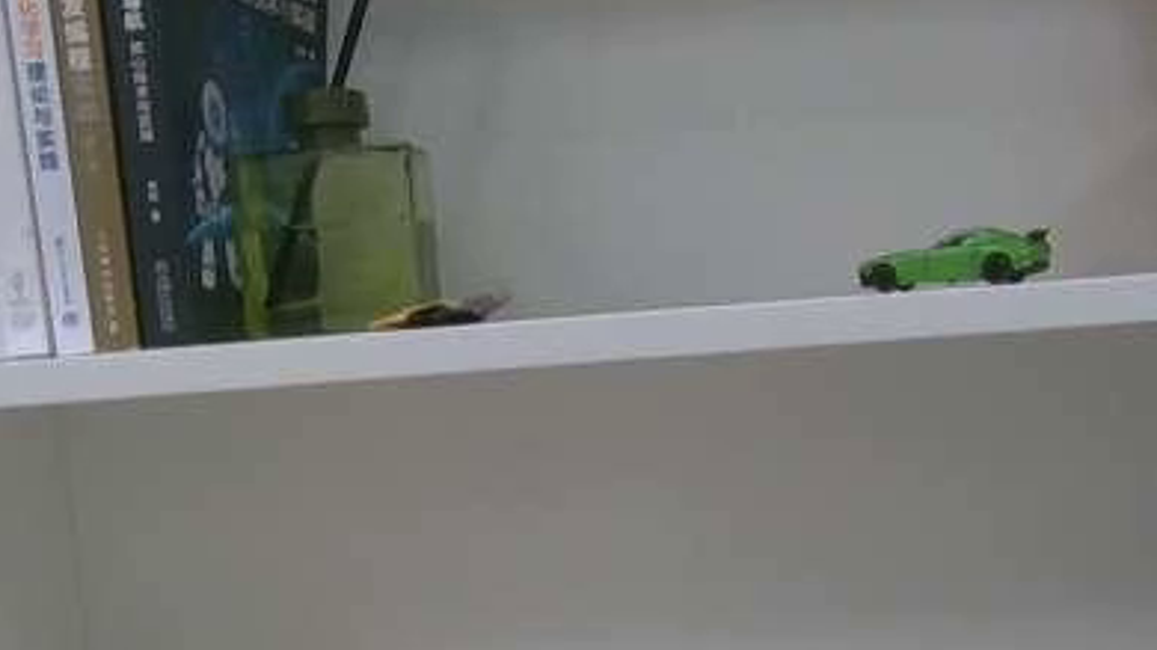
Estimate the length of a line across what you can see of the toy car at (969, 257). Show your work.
True span ≈ 8.3 cm
Opposite edges: (857, 267), (1052, 251)
Span in the image = √((1052 − 857)² + (267 − 251)²) = 196 px
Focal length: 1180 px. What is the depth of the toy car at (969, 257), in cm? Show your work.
Depth = focal length × true span ÷ span in the image = 1180 × 8.3 ÷ 196 = 50.0 cm
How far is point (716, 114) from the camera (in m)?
0.675
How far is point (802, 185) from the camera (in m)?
0.679
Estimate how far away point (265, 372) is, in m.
0.460
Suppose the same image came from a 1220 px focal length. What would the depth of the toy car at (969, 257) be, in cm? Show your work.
Depth = focal length × true span ÷ span in the image = 1220 × 8.3 ÷ 196 = 51.7 cm
